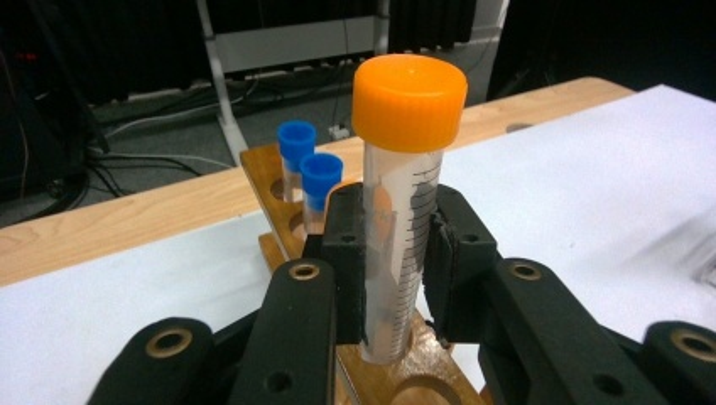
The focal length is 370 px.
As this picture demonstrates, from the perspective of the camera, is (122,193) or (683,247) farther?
(122,193)

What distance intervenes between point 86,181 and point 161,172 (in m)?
0.24

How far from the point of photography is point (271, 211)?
175 mm

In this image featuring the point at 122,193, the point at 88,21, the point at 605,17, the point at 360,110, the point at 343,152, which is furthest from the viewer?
the point at 88,21

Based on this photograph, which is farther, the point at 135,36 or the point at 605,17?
the point at 135,36

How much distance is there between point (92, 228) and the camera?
1.016 ft

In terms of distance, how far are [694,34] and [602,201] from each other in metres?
0.86

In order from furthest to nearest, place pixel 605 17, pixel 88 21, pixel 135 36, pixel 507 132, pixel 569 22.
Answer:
pixel 135 36 → pixel 88 21 → pixel 569 22 → pixel 605 17 → pixel 507 132

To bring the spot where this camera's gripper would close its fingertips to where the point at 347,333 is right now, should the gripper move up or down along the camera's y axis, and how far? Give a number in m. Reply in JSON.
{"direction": "down", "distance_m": 0.022}

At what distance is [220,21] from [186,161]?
719 millimetres

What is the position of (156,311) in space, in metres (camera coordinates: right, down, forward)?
(-0.126, 0.068, 0.228)

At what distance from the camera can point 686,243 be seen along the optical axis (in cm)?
28.3

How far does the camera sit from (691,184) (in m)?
0.34

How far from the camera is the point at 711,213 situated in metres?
0.31

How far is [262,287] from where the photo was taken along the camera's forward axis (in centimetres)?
24.4

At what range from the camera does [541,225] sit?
29.5 centimetres

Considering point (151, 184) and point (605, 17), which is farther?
point (151, 184)

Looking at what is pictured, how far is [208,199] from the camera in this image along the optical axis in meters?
0.34

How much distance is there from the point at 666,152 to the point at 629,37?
852 mm

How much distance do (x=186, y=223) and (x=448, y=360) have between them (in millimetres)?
267

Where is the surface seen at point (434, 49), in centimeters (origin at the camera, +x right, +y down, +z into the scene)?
(50.3, -100.9, 240.1)

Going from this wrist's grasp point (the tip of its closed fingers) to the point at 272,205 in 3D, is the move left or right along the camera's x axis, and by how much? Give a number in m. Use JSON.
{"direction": "left", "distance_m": 0.051}

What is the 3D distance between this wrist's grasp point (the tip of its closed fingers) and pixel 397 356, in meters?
0.04

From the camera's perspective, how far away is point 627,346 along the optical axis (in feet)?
0.21

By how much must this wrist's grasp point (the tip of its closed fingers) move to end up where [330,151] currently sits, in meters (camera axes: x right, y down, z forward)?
(-0.041, -0.066, 0.296)

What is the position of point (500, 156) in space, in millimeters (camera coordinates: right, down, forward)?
(144, -48, 371)

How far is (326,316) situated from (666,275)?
300mm
